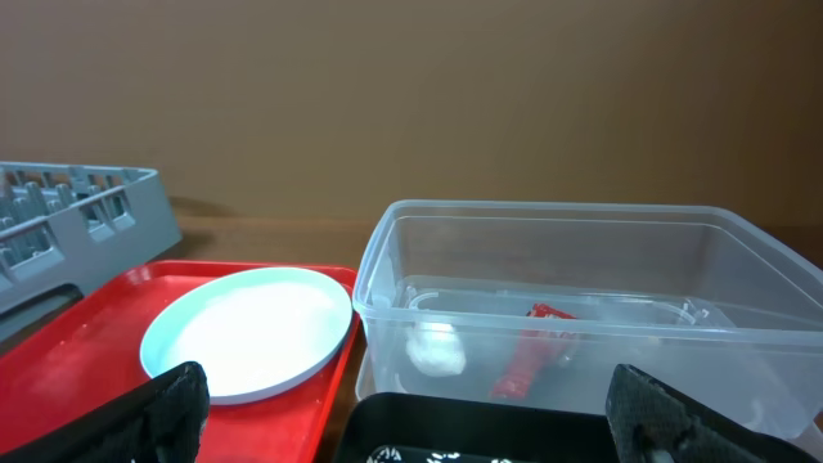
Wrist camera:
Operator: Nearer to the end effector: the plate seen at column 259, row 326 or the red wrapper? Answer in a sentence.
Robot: Of the red wrapper and the plate, the manipulator's fingertips sit nearer to the red wrapper.
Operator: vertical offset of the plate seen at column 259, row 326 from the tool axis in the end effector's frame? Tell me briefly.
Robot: It's 179 mm down in the gripper's frame.
